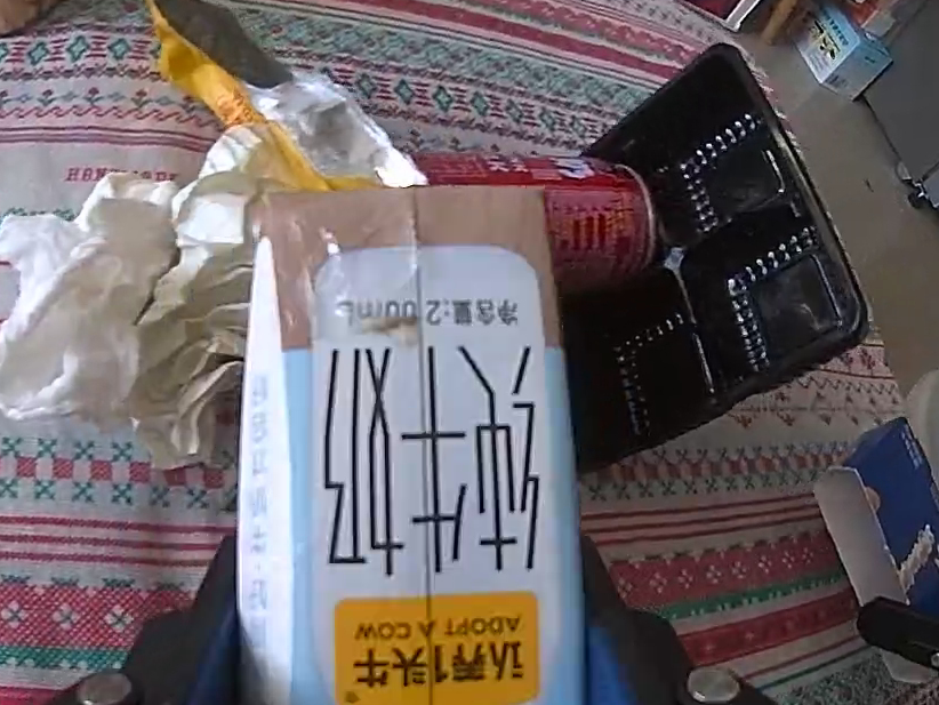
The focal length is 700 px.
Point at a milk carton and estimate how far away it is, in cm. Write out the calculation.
Position in the image: (408, 528)
Opposite edges: (238, 572), (581, 558)
Size in pixels = √((581 − 238)² + (572 − 558)²) = 343 px
True size ≈ 5.0 cm
Depth = focal length × true size / size in pixels = 700 × 5.0 / 343 = 10.2 cm
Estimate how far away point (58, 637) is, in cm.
16.1
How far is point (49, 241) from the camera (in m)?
0.163
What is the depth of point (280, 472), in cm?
10.1
